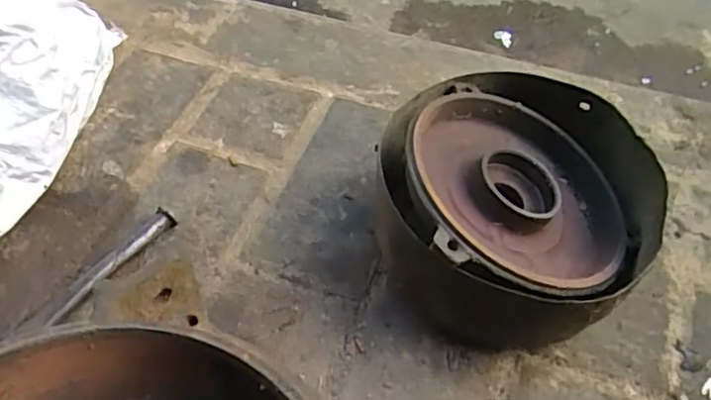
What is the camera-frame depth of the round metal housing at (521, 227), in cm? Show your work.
Edge pixels: (376, 209), (666, 209)
Physical size parallel to the image plane ~ 24.2 cm
Apparent size = 666 - 376 = 290 px
Focal length ~ 620 px
Depth = focal length * physical size / apparent size = 620 * 24.2 / 290 = 51.7 cm
